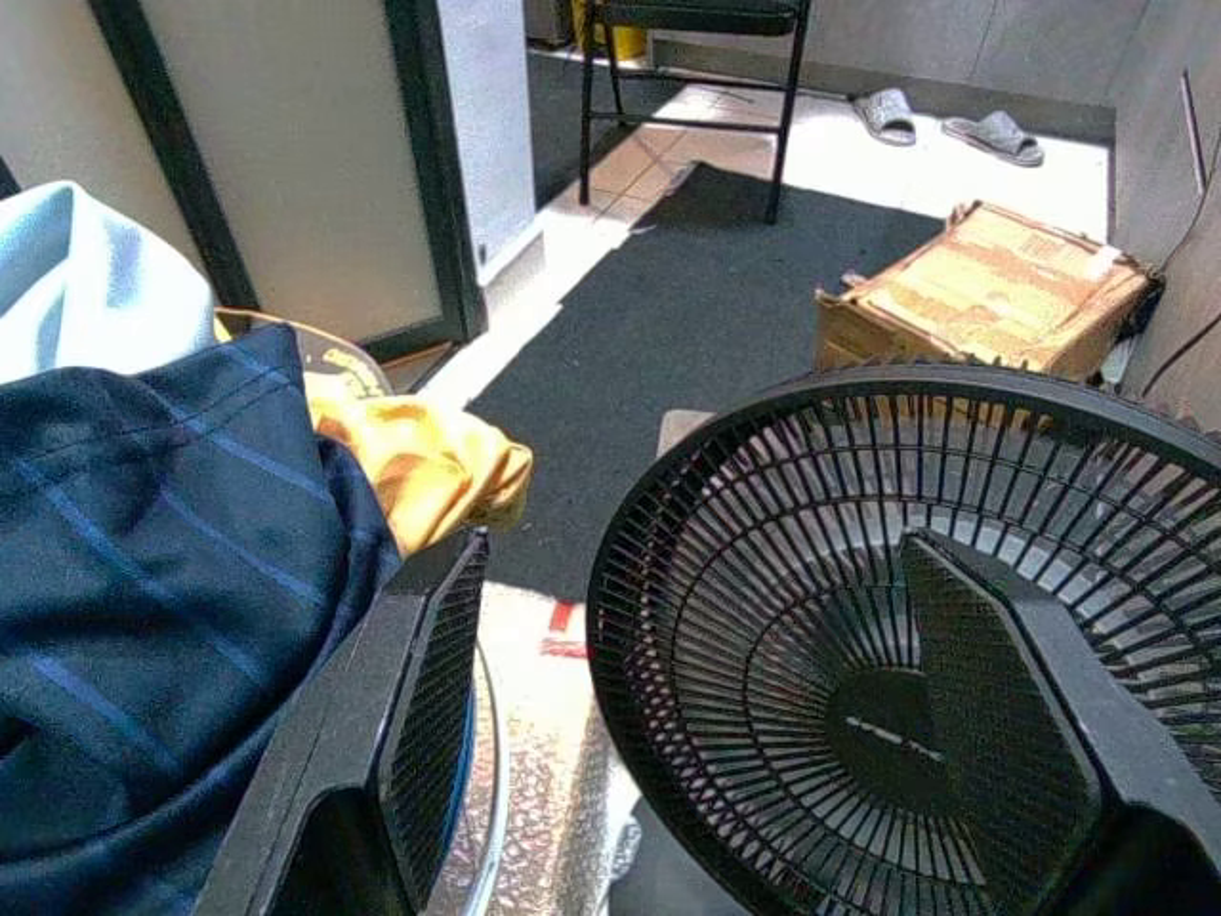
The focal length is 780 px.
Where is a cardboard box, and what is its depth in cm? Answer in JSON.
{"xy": [1006, 287], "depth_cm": 99.7}
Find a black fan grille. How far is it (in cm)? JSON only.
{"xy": [426, 764], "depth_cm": 8.3}
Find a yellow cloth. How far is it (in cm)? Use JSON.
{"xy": [443, 468], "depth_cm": 31.5}
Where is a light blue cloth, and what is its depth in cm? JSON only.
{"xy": [100, 294], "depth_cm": 22.3}
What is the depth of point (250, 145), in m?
0.916
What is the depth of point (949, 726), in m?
0.101
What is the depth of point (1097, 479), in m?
0.268
